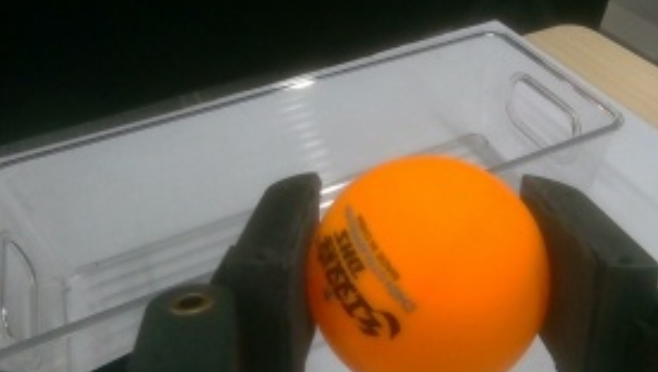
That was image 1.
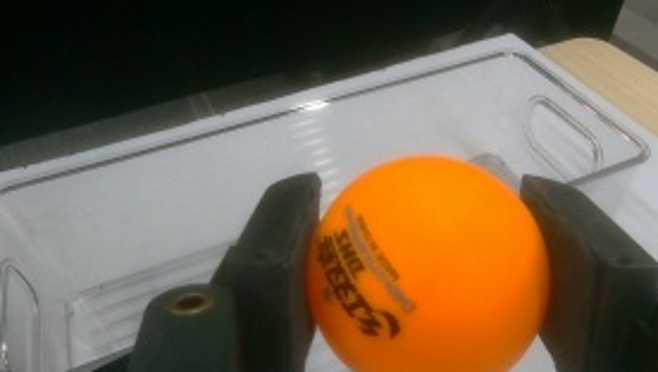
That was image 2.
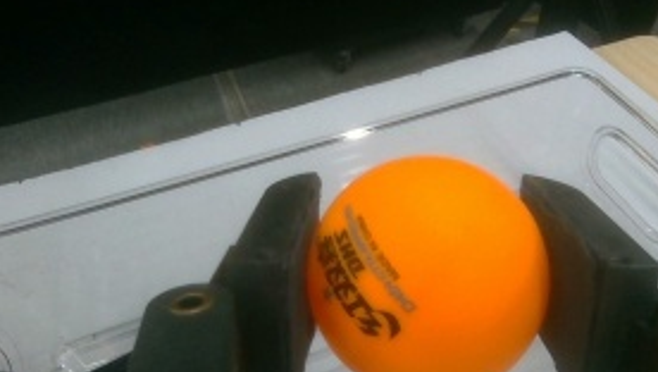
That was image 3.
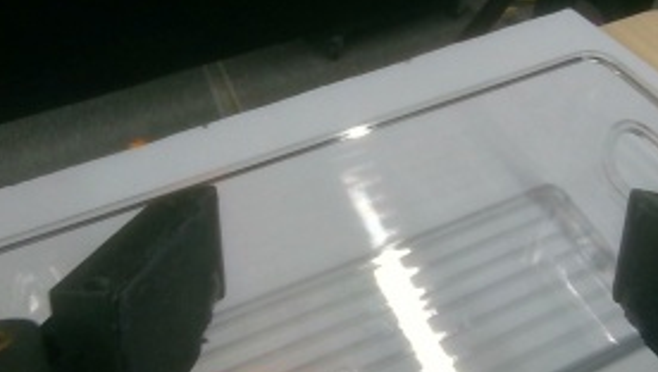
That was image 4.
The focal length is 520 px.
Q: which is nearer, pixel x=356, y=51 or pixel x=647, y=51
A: pixel x=647, y=51
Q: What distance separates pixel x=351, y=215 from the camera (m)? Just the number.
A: 0.236
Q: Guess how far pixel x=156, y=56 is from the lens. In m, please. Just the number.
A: 1.121
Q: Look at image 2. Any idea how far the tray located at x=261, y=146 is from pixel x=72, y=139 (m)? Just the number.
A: 1.293
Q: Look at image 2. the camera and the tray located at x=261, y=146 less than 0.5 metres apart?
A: Yes
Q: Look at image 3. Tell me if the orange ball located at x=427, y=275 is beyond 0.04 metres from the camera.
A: Yes
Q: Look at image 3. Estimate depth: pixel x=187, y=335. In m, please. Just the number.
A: 0.063
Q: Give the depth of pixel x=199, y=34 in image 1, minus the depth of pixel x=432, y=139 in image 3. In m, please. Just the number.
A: 0.907
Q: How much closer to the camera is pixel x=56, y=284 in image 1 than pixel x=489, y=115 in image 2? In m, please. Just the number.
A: 0.039
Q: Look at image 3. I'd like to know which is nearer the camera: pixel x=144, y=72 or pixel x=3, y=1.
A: pixel x=3, y=1
